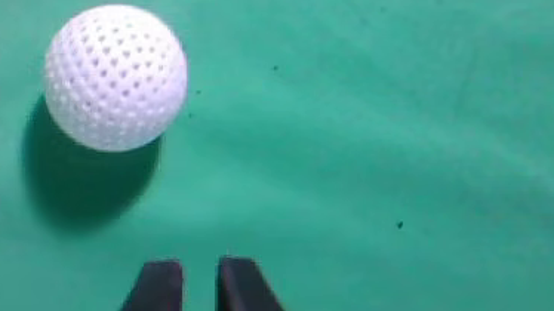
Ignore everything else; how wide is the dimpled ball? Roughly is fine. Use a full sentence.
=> In reality, the dimpled ball is 4 centimetres wide.
